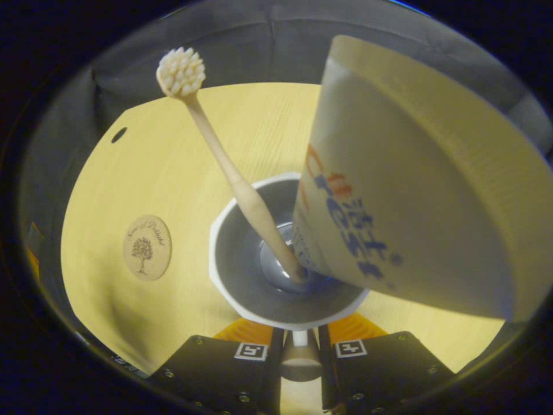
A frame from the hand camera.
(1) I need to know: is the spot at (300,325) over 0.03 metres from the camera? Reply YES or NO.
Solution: YES.
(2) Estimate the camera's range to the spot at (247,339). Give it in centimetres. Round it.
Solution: 7
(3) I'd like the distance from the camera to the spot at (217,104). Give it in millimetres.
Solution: 292
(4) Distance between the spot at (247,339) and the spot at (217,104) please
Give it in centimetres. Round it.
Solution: 38
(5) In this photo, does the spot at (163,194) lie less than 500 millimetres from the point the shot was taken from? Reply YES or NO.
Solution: YES.
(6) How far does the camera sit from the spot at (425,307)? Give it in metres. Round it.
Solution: 0.13
